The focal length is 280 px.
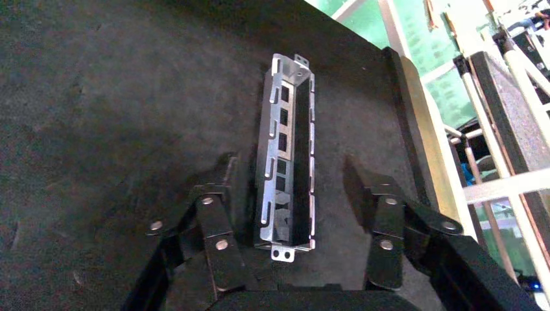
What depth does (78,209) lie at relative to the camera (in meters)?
0.12

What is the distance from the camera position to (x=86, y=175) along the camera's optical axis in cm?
13.1

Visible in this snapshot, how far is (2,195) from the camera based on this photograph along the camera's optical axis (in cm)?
11.2

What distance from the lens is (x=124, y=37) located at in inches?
6.35

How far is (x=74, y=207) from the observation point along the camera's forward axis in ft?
0.41

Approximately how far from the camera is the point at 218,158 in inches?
6.91

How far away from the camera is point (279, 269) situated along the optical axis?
6.99 inches

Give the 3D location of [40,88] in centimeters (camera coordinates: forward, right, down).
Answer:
(13.0, -10.9, -3.3)

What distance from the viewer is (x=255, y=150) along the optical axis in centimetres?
19.5

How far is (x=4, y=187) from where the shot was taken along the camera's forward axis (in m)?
0.11
